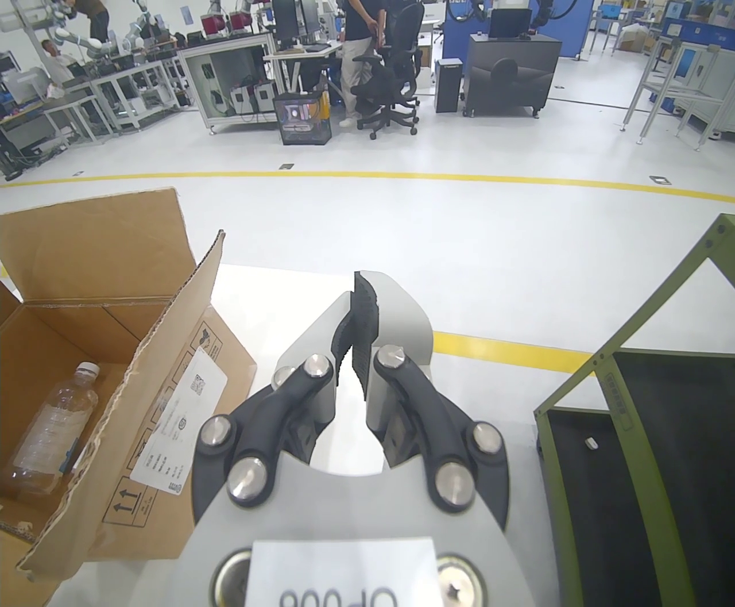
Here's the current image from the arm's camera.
Question: Need depth of the point at 441,92 from the camera. Use cm. Format: JSON
Answer: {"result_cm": 298.2}

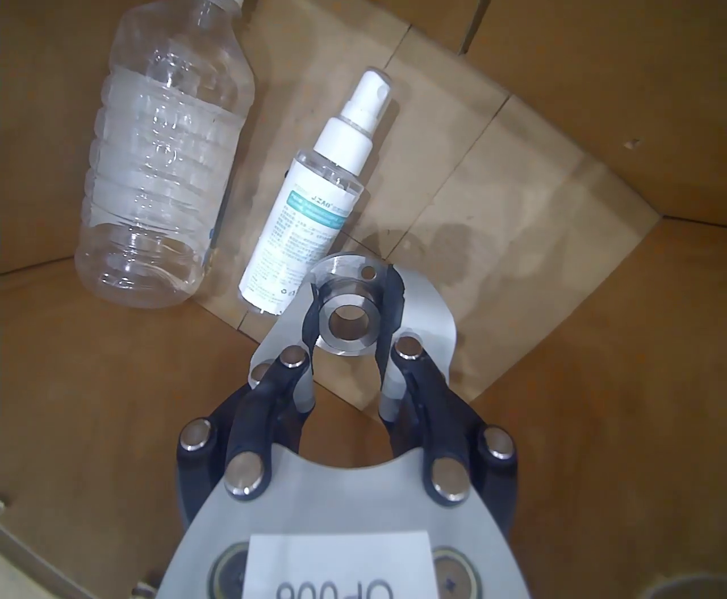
Question: Need depth of the white spray bottle located at 318,210 from the camera. Use cm. Format: JSON
Answer: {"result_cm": 13.3}

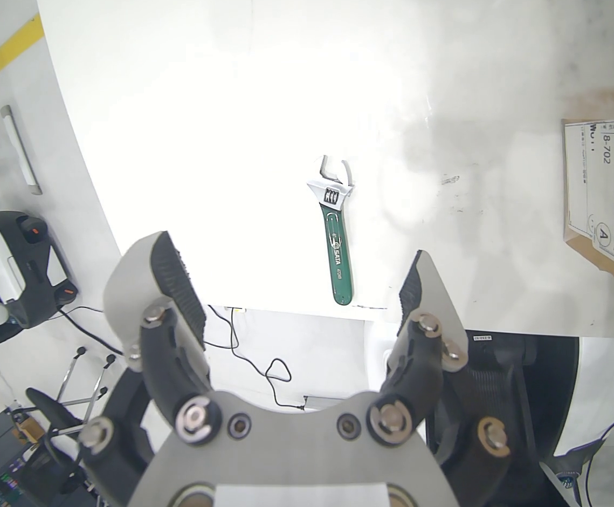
Question: Need depth of the green-handled wrench located at 336,244 from the camera. Use cm. Format: JSON
Answer: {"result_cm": 25.5}

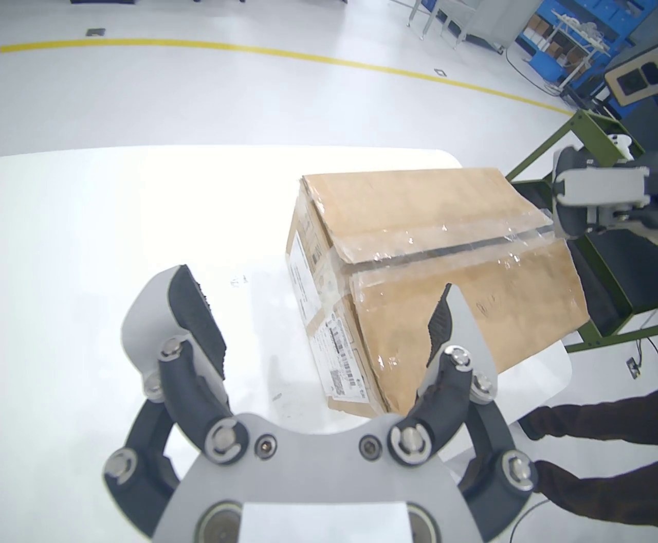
Question: Need depth of the point at 529,58 from the camera. Use cm. Format: JSON
Answer: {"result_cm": 361.7}

